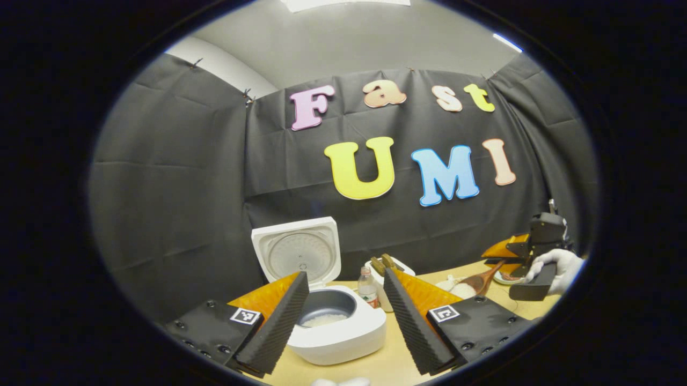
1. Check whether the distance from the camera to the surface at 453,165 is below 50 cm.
Nope
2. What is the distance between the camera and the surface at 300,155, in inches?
Roughly 35.6 in.
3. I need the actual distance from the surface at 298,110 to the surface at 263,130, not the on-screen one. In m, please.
Around 0.268 m, point to point.
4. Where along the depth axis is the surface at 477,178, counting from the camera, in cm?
That's 74.0 cm.
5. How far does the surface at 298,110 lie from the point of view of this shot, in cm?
Roughly 93.1 cm from the viewpoint.
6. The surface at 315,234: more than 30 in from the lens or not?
Nope
